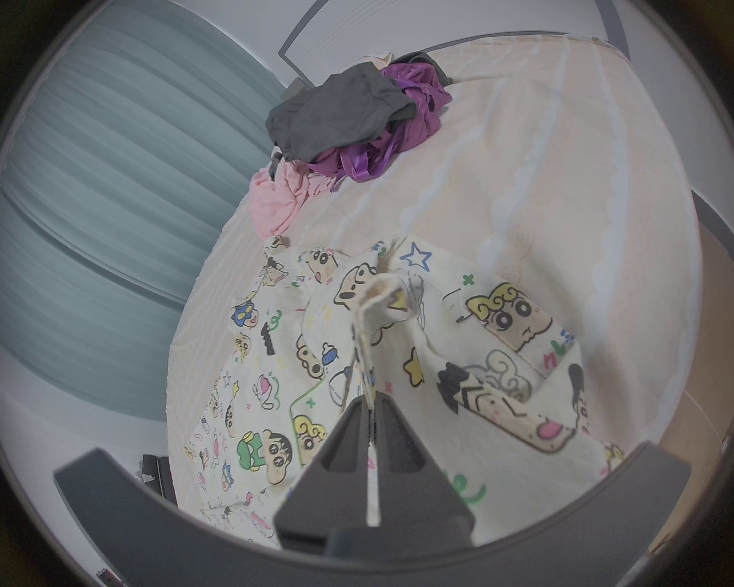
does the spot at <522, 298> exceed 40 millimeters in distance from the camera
yes
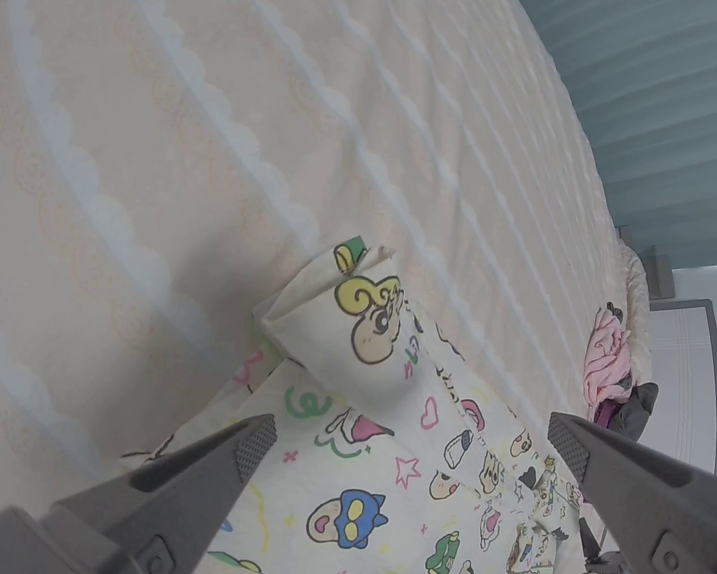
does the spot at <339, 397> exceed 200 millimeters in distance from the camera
no
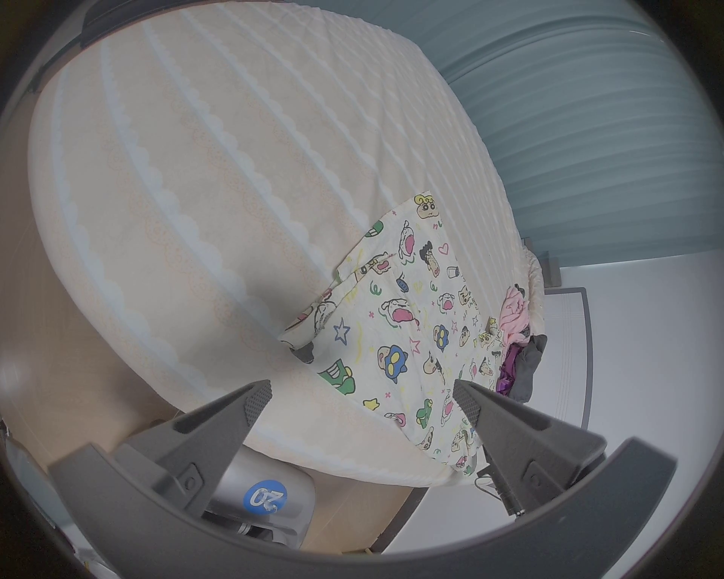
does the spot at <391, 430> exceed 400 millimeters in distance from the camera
no
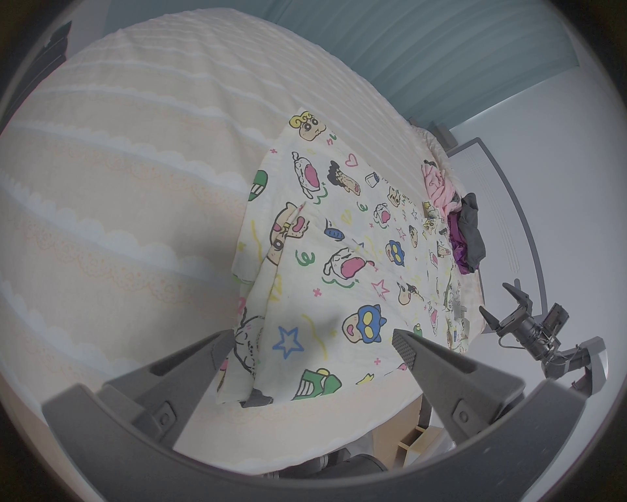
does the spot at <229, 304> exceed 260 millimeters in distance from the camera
no
